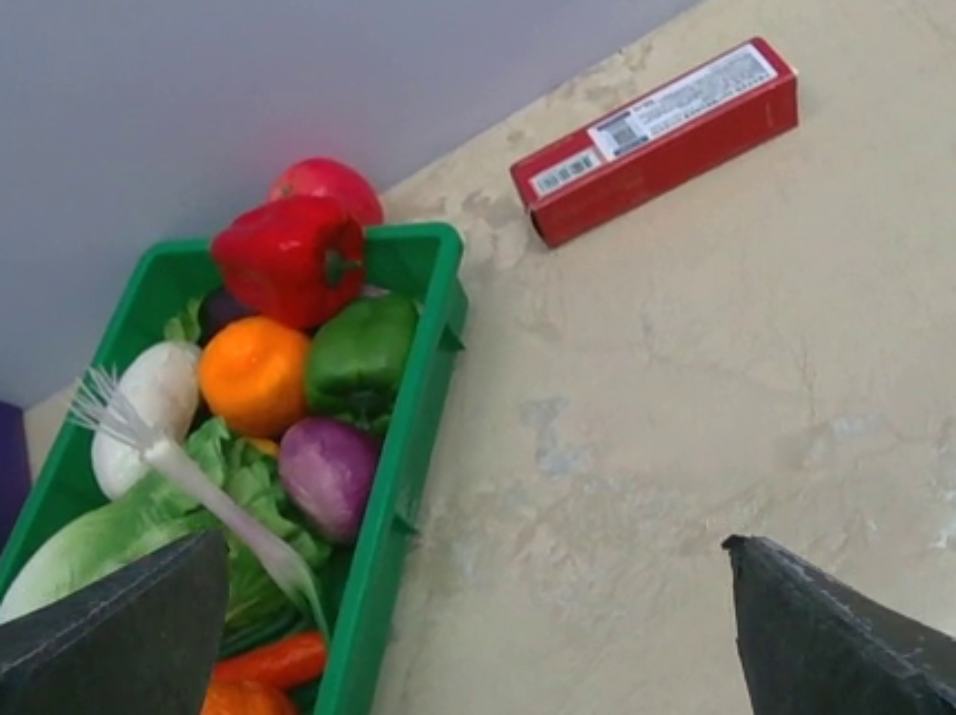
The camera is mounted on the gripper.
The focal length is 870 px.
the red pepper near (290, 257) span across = 9 cm
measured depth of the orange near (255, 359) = 53 cm
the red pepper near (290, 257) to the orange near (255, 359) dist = 7 cm
